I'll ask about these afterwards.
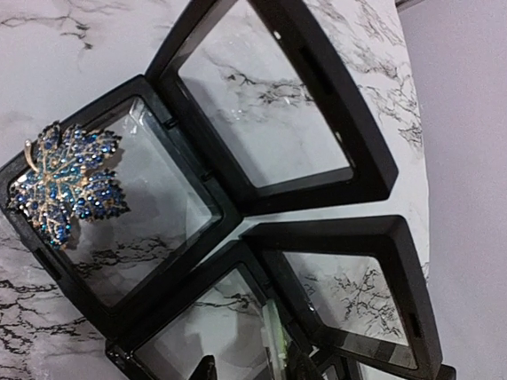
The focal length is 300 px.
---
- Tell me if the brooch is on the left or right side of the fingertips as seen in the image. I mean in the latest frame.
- left
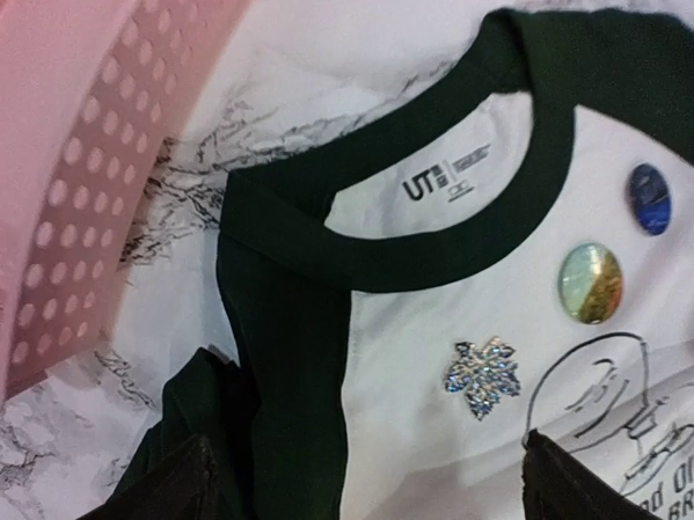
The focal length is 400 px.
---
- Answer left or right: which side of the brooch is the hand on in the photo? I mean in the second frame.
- left
